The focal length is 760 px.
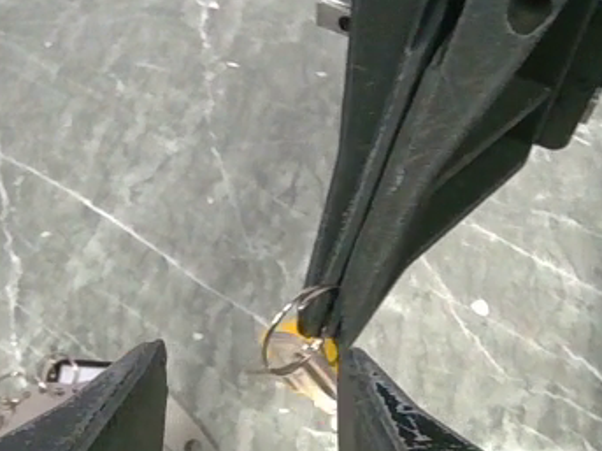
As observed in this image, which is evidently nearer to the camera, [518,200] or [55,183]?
[518,200]

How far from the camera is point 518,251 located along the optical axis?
449 millimetres

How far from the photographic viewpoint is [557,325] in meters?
0.418

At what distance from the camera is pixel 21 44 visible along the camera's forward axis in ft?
1.971

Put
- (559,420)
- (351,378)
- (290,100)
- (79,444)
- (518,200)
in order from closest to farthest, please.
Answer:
(79,444), (351,378), (559,420), (518,200), (290,100)

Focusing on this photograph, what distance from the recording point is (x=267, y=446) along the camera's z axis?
387mm

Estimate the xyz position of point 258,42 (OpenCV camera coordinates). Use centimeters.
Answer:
(-3.2, -13.7, 58.0)

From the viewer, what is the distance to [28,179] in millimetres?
513

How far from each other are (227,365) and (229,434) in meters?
0.040

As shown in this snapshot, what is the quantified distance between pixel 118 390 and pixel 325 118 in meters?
0.429

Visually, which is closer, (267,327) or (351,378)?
(351,378)

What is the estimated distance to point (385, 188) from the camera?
0.159 metres

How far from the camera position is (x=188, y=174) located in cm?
50.6

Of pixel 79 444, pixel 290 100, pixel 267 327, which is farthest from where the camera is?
pixel 290 100

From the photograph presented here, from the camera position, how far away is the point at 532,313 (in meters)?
0.424

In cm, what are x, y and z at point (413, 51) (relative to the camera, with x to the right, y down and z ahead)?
(2.2, -3.4, 15.4)

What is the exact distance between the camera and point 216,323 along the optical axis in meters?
0.433

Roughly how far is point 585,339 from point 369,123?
0.987 feet

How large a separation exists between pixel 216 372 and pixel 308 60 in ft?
0.843

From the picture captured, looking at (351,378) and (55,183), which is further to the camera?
(55,183)

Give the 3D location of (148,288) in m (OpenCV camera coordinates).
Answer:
(-0.092, 0.038, 0.451)

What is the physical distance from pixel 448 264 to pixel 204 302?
14.5 centimetres

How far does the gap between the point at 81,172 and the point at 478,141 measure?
1.276ft
